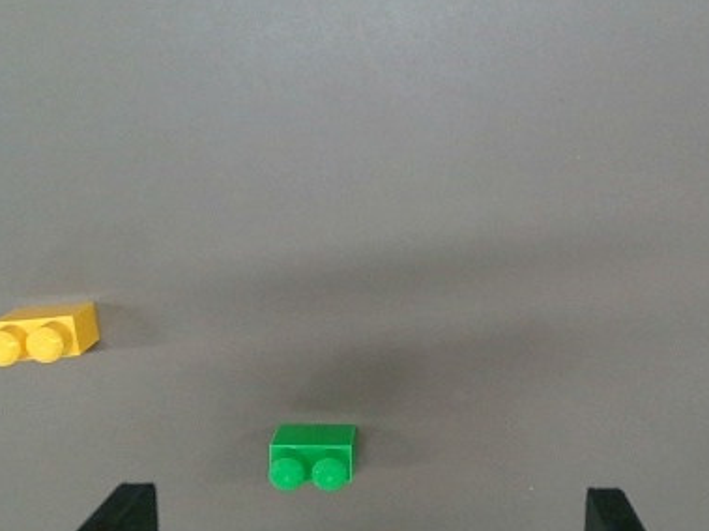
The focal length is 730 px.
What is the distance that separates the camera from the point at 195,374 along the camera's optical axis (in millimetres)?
593

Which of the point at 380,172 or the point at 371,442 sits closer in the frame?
the point at 380,172

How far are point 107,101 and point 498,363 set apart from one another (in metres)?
0.36

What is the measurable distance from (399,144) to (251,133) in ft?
0.36

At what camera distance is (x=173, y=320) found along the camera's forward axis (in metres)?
0.58

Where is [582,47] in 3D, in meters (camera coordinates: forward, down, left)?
(0.517, -0.162, -0.169)

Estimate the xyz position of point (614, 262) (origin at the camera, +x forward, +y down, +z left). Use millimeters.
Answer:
(552, -2, -203)

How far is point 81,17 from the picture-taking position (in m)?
0.54

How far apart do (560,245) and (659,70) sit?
0.497ft

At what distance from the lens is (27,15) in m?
0.54

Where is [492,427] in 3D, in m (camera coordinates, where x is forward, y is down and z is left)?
(0.588, 0.131, -0.113)

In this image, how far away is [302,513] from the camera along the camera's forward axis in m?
0.61

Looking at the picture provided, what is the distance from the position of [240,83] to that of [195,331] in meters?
0.20

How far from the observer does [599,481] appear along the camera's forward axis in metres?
0.59

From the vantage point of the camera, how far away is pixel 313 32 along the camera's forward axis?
52.8cm

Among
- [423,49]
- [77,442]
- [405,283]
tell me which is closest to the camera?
[423,49]

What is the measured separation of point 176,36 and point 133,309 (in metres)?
0.21

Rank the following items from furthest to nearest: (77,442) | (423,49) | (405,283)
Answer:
(77,442), (405,283), (423,49)

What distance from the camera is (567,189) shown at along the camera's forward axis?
21.31 inches

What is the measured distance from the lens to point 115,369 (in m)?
0.60

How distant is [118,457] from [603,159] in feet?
1.49

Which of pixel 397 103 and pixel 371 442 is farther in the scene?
pixel 371 442

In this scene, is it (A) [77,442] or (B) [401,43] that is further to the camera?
(A) [77,442]
